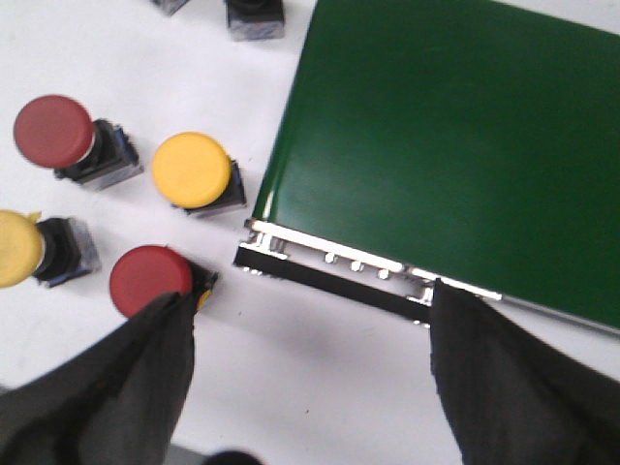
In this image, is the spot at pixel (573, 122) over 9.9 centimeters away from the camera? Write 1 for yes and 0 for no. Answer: 1
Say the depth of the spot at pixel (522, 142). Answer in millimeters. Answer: 242
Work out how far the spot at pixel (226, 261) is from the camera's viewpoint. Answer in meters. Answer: 0.302
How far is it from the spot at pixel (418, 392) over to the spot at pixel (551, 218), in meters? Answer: 0.133
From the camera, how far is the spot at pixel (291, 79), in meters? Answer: 0.319
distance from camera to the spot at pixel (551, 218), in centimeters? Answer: 23.7
